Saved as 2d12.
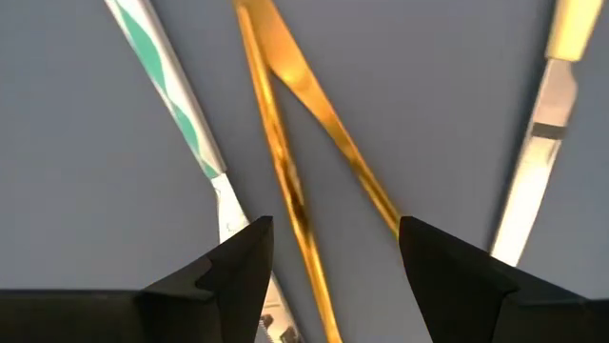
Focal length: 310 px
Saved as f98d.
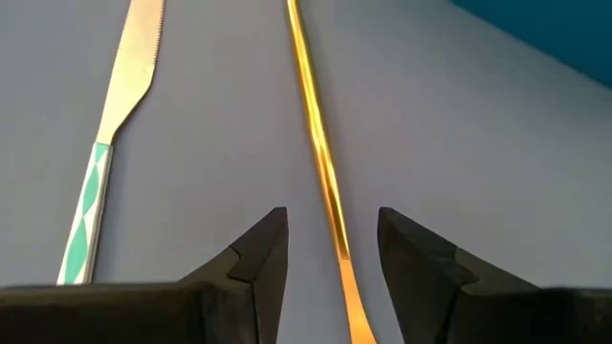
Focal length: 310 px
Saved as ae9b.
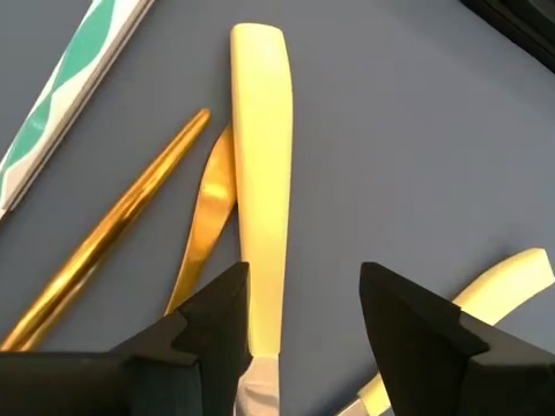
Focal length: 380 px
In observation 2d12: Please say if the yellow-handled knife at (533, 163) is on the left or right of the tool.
right
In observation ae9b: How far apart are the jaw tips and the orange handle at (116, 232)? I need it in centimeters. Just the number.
5.6
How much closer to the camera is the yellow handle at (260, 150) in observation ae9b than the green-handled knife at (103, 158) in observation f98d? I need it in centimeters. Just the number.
4.1
